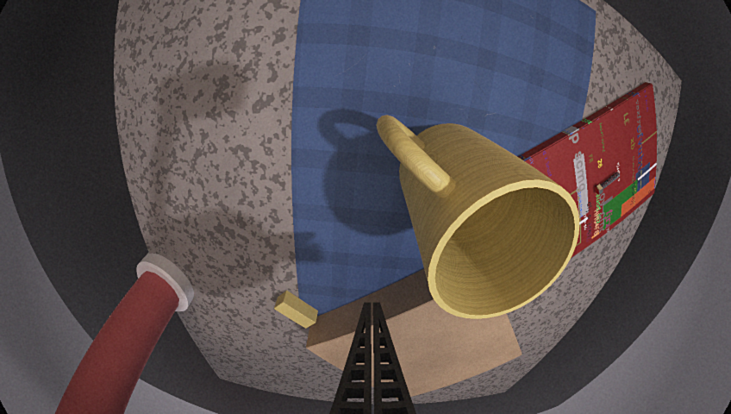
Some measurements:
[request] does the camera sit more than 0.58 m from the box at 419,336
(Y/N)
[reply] N.
